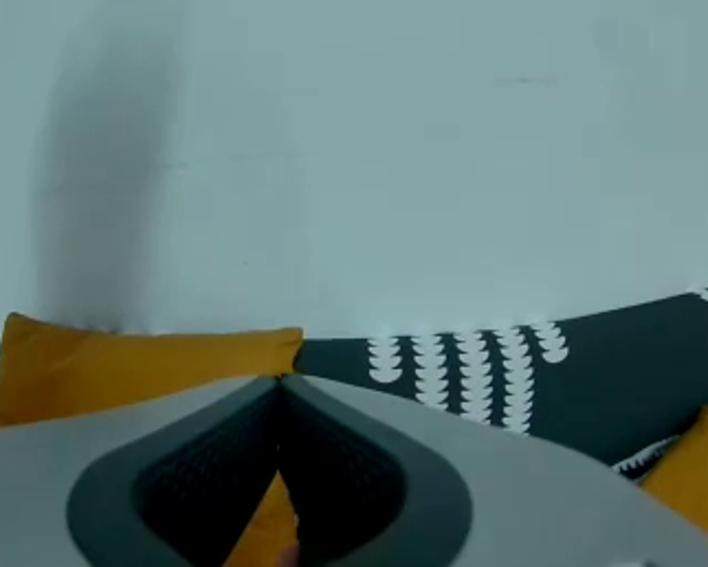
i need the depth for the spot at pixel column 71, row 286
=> Approximately 19.5 in
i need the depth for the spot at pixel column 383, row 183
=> Approximately 17.6 in
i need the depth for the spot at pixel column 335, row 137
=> Approximately 16.5 in
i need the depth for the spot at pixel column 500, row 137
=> Approximately 16.9 in
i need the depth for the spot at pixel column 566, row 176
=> Approximately 17.9 in
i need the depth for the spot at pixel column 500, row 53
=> Approximately 15.2 in
